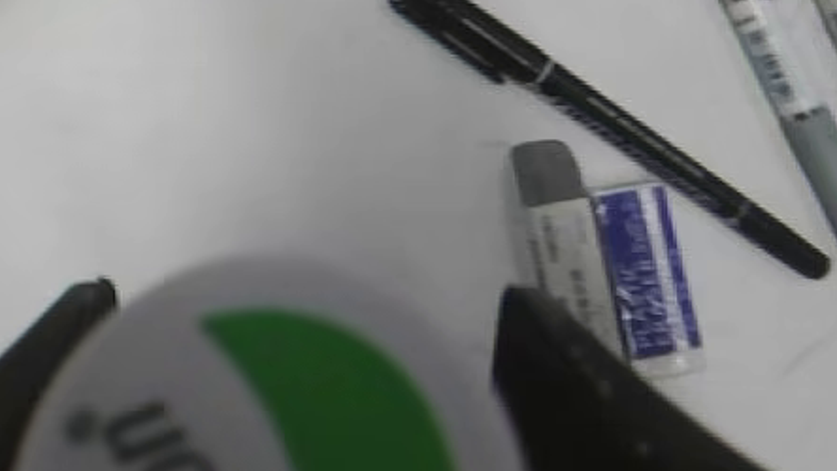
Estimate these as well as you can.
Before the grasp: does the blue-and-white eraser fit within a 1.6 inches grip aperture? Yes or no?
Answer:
Yes
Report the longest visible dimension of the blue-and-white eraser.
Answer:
Roughly 2.0 inches
